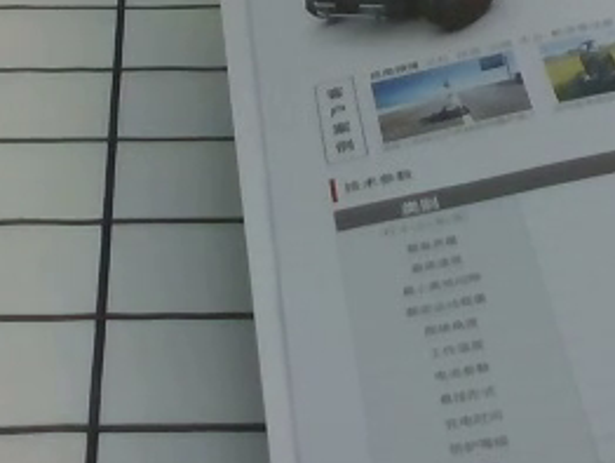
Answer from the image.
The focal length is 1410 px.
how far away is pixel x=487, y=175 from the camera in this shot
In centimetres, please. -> 37.4 centimetres.
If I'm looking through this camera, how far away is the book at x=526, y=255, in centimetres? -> 35.1 centimetres.
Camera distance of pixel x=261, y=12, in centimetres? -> 46.6 centimetres.
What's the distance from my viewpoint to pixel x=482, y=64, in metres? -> 0.411 metres.
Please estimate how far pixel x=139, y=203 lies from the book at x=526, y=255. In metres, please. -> 0.141 metres.
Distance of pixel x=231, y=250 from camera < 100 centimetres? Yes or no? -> Yes.
